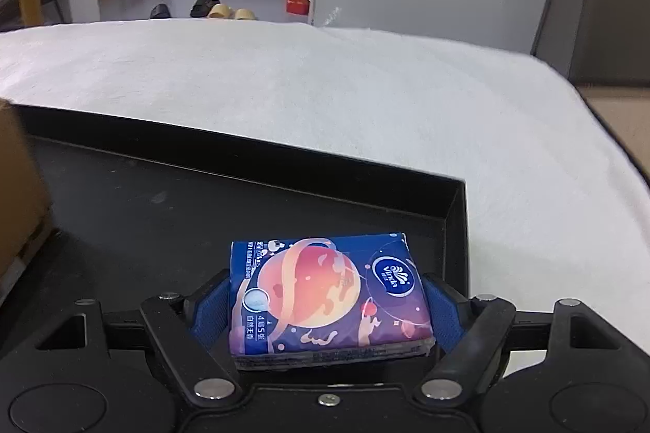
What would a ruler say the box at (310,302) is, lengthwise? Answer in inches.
Probably 2.5in.
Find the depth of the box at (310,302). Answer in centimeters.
Depth: 11.8cm.
